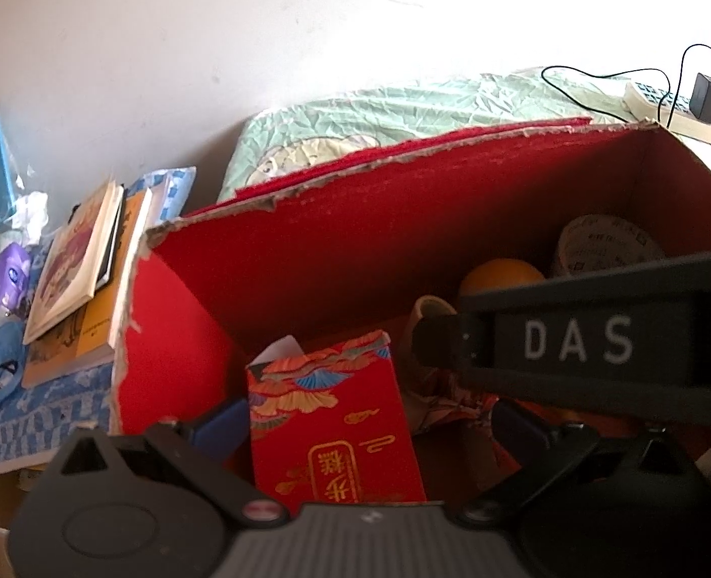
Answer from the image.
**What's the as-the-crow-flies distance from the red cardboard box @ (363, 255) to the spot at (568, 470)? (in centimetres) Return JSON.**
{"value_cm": 15.1}

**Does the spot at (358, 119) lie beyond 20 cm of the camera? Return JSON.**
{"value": true}

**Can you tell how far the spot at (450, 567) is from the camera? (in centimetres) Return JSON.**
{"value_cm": 4.5}

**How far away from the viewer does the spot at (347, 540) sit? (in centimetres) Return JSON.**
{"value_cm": 5.2}

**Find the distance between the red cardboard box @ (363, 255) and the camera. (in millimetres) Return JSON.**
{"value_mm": 199}

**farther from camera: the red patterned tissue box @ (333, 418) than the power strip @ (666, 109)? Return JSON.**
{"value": false}

